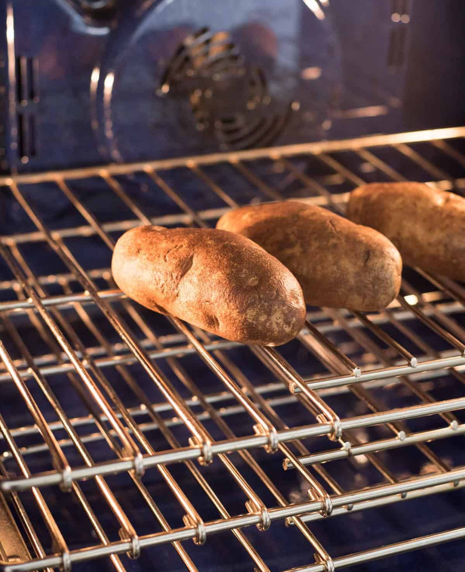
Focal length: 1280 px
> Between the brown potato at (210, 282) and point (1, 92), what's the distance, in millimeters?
A string stretched from the brown potato at (210, 282) to point (1, 92) would measure 239mm.
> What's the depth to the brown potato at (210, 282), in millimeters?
The distance from the camera to the brown potato at (210, 282) comes out to 788mm.
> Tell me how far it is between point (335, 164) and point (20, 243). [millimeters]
The straight-line distance between point (335, 164) and point (20, 243) is 262mm.
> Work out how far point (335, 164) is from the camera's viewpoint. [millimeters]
From the viewpoint of this photo, point (335, 164) is 1046mm away.
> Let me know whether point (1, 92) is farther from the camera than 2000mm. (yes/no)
no
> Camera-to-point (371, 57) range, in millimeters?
The estimated depth of point (371, 57) from the camera is 1014mm.
